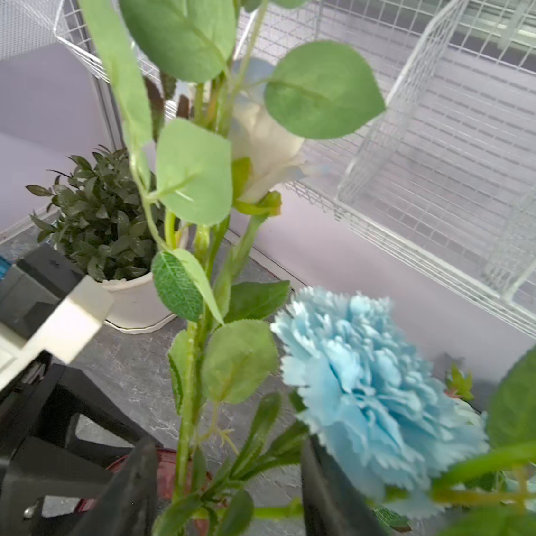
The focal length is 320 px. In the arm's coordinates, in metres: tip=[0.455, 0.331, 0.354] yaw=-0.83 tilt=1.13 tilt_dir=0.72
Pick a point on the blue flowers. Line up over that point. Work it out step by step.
Blue flowers: pixel (187, 394)
Where the gripper would land: (219, 495)
Gap right in the picture ~ -0.018 m
Gap up in the picture ~ 0.038 m
Picture right, in the arm's axes = (cos(yaw), sin(yaw)) = (cos(-0.83), sin(-0.83)) = (0.675, -0.738)
Picture up, in the arm's axes = (-sin(yaw), cos(yaw)) = (0.738, 0.675)
Move = gap right * picture right + gap up * picture up = -0.018 * (0.675, -0.738) + 0.038 * (0.738, 0.675) = (0.016, 0.039) m
New position = tip + move = (0.455, 0.331) + (0.016, 0.039) = (0.471, 0.370) m
Length of the move = sqrt(0.016**2 + 0.039**2) = 0.042 m
Lined up already (within 0.02 m)? 0.042 >= 0.02, so no
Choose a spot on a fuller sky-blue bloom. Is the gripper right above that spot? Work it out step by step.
Fuller sky-blue bloom: pixel (370, 394)
Where the gripper would land: (219, 495)
Gap right in the picture ~ 0.036 m
Gap up in the picture ~ 0.012 m
Picture right, in the arm's axes = (cos(yaw), sin(yaw)) = (cos(-0.83), sin(-0.83)) = (0.675, -0.738)
Picture up, in the arm's axes = (-sin(yaw), cos(yaw)) = (0.738, 0.675)
Move = gap right * picture right + gap up * picture up = 0.036 * (0.675, -0.738) + 0.012 * (0.738, 0.675) = (0.033, -0.018) m
New position = tip + move = (0.455, 0.331) + (0.033, -0.018) = (0.488, 0.313) m
Length of the move = sqrt(0.033**2 + (-0.018)**2) = 0.038 m
Lined up (within 0.02 m)? 0.038 >= 0.02, so no
